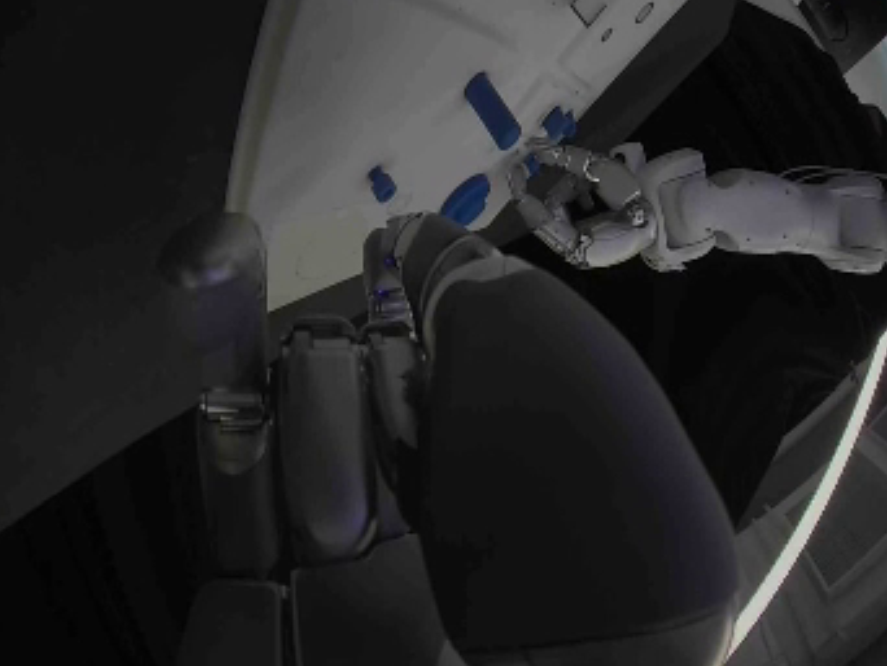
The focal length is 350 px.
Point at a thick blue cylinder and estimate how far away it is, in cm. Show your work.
Position in the image: (478, 89)
Opposite edges: (472, 81), (513, 143)
Size in the image = √((513 − 472)² + (143 − 81)²) = 74 px
Physical size ≈ 3.8 cm
Depth = focal length × physical size / size in the image = 350 × 3.8 / 74 = 18.0 cm
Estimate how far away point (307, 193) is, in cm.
15.7
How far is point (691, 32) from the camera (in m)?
0.389
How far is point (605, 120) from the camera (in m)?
0.475
